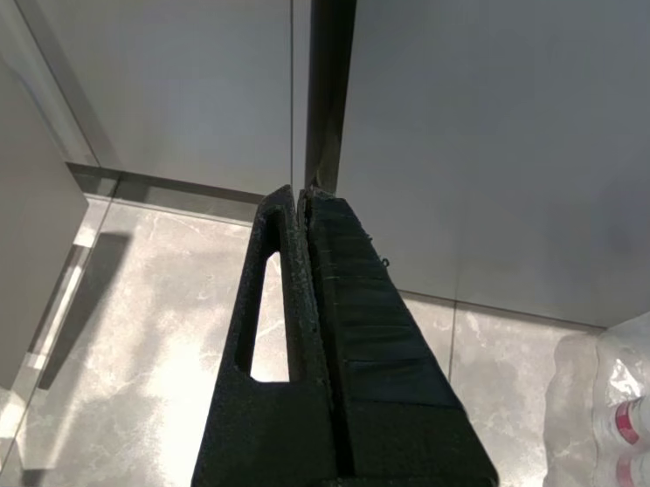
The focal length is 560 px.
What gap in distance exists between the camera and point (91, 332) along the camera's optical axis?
78.3cm

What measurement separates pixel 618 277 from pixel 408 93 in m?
0.365

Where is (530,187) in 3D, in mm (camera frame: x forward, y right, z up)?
(560, 192, 55)

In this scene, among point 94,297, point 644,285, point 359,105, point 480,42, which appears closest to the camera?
point 480,42

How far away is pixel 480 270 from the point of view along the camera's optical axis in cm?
72.2

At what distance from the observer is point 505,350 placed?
804 mm

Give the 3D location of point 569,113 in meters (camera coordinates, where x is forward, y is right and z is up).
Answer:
(0.470, 0.191, 0.104)

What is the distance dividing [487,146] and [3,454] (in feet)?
2.289

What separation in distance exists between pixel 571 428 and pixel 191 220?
23.37 inches

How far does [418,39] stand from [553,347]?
53.6 cm

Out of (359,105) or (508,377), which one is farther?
(508,377)

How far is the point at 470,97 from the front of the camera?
1.545 ft

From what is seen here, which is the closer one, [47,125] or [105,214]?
[47,125]

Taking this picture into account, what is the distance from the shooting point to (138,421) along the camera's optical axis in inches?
28.79

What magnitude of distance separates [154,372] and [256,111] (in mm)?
383

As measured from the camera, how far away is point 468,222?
631 millimetres

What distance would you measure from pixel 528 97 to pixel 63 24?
463 mm

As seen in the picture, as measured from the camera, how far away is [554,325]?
0.821 metres

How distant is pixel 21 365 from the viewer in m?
0.758

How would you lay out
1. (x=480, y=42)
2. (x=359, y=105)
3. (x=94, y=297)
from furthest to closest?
(x=94, y=297) > (x=359, y=105) > (x=480, y=42)

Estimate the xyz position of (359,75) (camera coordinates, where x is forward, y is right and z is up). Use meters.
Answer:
(0.472, 0.027, 0.140)

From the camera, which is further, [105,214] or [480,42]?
[105,214]

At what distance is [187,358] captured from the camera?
0.773 metres
